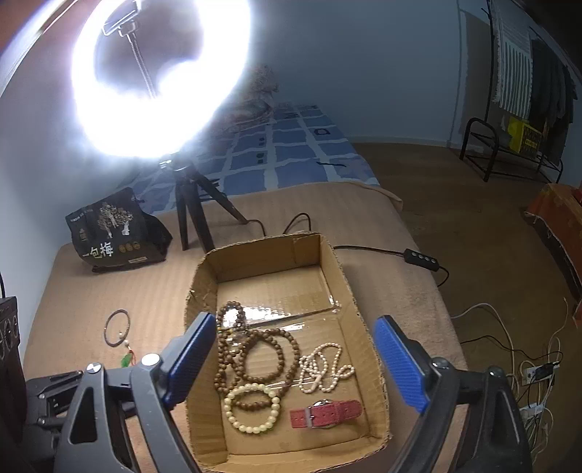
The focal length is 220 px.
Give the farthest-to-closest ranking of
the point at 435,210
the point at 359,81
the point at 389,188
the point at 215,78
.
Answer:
the point at 359,81
the point at 389,188
the point at 435,210
the point at 215,78

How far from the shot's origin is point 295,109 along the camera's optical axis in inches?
43.20

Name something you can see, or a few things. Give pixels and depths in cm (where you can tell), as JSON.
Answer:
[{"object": "cardboard box", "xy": [269, 251], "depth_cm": 29.7}, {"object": "pearl necklace", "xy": [324, 368]}, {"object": "cream bead bracelet", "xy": [251, 408]}, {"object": "black snack bag", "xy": [113, 233], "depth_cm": 32.2}, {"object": "dark bangle", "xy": [117, 326]}, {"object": "blue blanket", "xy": [291, 153], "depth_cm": 64.6}]

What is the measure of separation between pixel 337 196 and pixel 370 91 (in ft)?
4.246

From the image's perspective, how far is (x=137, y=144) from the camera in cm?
20.5

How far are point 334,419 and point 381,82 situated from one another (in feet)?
5.592

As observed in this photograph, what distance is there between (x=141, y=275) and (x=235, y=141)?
664mm

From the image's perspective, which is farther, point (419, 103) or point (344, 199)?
point (419, 103)

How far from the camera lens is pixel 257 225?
406mm

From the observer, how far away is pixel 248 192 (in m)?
0.505

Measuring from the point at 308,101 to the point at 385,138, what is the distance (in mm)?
631

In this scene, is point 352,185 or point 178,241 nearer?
point 178,241

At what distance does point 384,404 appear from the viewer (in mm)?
145

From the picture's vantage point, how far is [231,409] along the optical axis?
0.192 meters

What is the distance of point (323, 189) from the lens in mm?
462

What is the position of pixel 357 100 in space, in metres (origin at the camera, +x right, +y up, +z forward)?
(0.436, 1.038, 1.225)

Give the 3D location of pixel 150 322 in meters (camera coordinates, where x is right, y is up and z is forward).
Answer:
(-0.222, -0.109, 0.285)

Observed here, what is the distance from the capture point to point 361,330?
201 mm
